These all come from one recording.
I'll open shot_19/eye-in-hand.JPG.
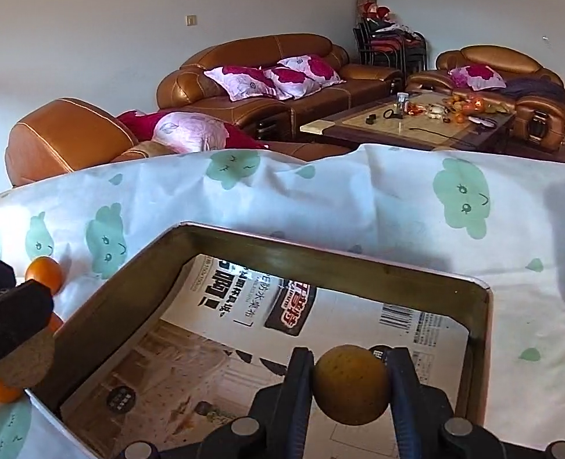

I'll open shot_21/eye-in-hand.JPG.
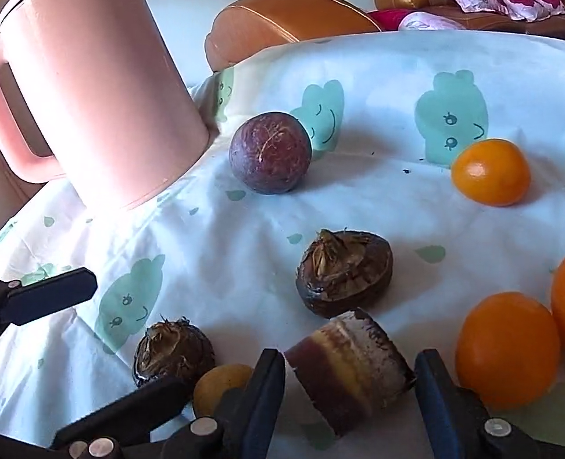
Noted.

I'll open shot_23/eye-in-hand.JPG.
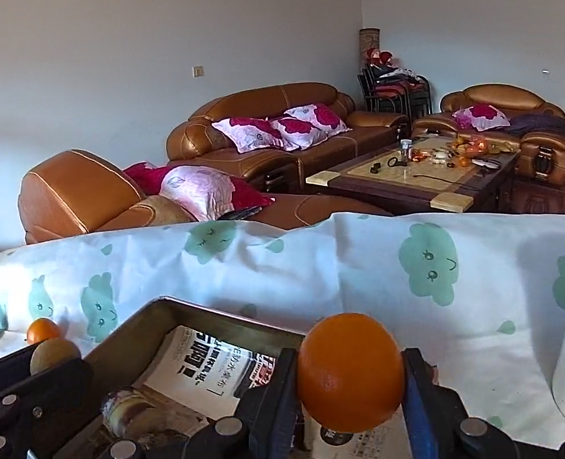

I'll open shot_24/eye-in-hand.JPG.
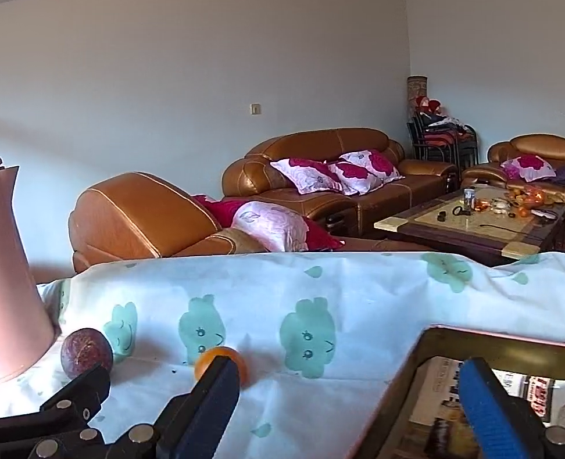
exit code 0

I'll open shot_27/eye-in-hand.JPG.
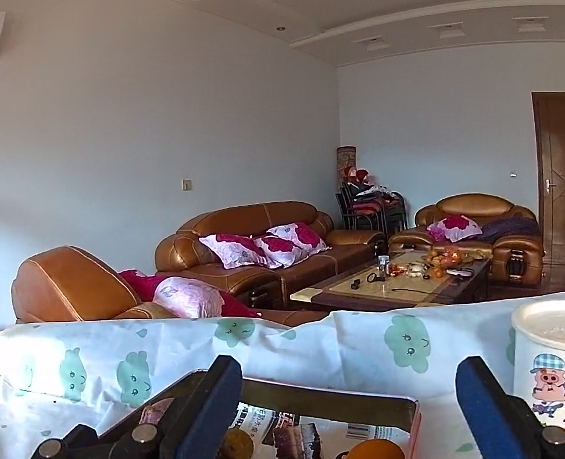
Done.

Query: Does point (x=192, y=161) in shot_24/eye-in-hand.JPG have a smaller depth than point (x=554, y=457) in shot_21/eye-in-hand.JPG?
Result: no
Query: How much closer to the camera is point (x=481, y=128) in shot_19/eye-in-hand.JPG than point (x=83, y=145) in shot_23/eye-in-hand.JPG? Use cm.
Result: 61
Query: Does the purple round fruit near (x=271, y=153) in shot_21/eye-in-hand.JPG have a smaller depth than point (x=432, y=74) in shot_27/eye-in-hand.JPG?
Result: yes
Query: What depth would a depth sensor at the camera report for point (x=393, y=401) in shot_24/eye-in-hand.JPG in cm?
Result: 17
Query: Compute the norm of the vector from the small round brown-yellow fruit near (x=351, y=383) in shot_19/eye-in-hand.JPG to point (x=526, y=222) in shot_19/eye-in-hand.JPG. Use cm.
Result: 21
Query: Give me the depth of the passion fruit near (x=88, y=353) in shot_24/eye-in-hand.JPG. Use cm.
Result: 25
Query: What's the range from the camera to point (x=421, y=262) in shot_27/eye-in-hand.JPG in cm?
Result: 211
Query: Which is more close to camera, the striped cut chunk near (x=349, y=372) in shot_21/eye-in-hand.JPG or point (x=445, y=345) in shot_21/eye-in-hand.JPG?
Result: striped cut chunk near (x=349, y=372) in shot_21/eye-in-hand.JPG
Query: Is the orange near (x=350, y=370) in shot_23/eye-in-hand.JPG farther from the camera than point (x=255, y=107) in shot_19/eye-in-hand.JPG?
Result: no
